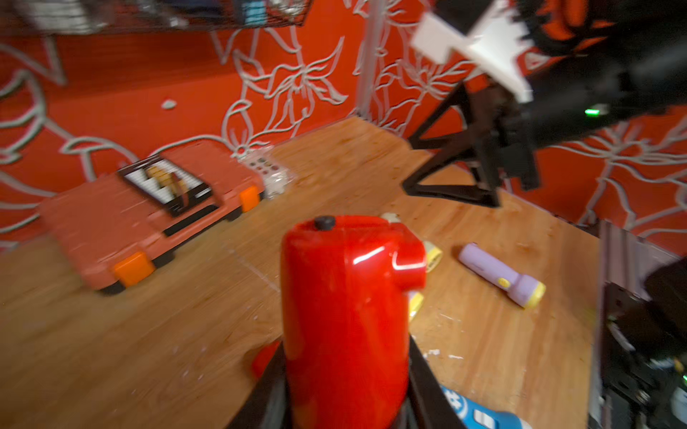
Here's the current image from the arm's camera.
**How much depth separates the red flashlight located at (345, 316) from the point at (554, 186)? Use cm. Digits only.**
56.4

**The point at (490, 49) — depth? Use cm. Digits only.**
14.0

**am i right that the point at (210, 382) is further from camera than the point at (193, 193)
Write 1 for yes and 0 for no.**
0

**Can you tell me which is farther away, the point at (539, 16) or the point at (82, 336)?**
point at (82, 336)

